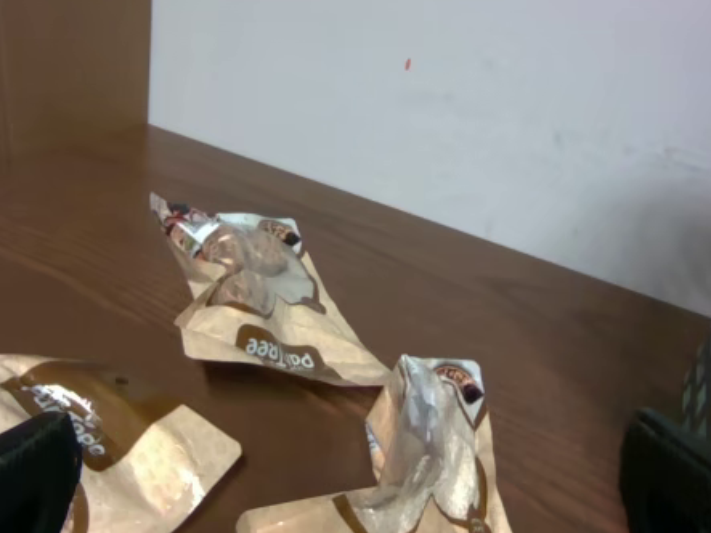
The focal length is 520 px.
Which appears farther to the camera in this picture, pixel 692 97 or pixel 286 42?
pixel 286 42

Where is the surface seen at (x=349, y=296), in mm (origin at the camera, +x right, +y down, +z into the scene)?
(-7, 26, 463)

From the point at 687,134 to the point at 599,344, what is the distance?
0.227 metres

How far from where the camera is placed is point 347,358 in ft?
1.245

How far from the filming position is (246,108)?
0.678m

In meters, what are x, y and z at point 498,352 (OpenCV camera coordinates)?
(0.117, 0.071, 0.440)

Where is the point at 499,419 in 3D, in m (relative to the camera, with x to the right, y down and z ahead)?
(0.100, 0.107, 0.370)

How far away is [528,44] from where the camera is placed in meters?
0.537

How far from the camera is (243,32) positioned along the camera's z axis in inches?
25.16

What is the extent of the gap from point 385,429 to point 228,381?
11.2 centimetres

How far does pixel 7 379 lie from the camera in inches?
9.97

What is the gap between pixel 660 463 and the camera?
0.256 ft

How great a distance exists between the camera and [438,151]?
0.611 meters

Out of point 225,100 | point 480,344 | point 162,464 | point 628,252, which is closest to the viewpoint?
point 162,464

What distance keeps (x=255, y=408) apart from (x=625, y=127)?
45.6 centimetres

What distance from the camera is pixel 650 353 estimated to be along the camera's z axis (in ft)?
1.593

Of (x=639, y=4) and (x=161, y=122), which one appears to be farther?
(x=161, y=122)

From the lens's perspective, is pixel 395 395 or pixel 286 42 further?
pixel 286 42

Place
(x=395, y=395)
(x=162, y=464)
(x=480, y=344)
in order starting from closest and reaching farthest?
(x=162, y=464)
(x=395, y=395)
(x=480, y=344)

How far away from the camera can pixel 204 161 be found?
65.9 cm

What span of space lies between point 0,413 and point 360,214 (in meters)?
0.444

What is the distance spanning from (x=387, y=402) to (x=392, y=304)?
0.165m

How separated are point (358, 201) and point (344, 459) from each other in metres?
0.393
